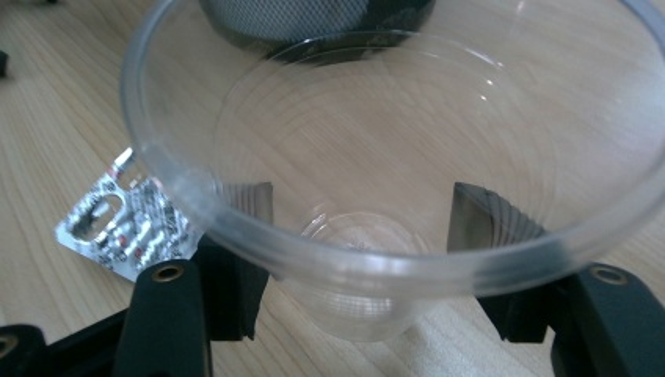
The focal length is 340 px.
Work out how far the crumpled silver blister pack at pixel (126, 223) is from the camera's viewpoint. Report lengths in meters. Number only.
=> 0.149
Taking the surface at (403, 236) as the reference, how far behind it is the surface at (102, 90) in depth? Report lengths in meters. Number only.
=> 0.059
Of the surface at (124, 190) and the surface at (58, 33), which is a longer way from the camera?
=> surface at (58, 33)
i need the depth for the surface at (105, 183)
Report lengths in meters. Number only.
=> 0.148
